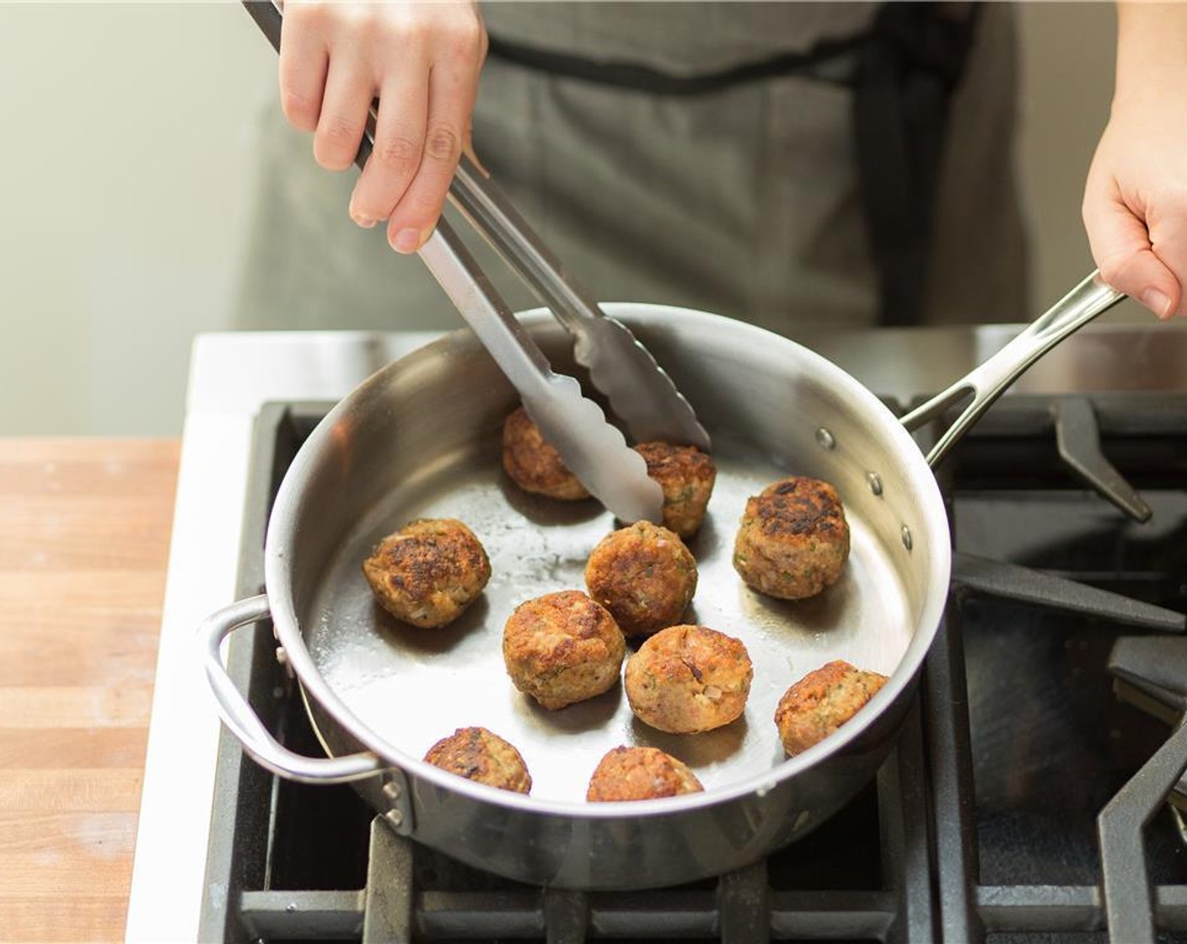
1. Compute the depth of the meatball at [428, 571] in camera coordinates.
about 35.1 in
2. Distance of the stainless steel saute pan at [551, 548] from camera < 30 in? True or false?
false
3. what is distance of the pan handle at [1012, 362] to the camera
about 34.8 in
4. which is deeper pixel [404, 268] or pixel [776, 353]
pixel [404, 268]
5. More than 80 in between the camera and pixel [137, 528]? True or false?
false
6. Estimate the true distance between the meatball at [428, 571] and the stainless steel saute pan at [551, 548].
about 3.1 in
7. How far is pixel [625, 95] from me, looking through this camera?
about 44.8 in
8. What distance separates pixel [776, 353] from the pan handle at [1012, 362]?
about 4.3 in
